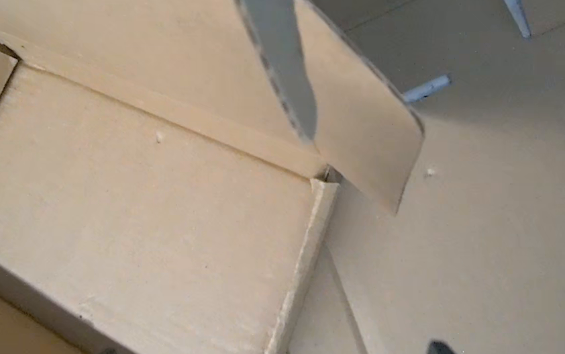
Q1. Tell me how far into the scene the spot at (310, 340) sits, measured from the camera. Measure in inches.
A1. 11.5 in

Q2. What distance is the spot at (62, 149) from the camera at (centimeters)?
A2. 33.9 cm

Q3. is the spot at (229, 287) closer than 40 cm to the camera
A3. Yes

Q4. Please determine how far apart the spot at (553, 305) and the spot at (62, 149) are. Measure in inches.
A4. 13.1 in

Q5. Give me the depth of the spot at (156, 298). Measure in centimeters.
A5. 31.3 cm

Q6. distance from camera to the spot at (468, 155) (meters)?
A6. 0.281 m

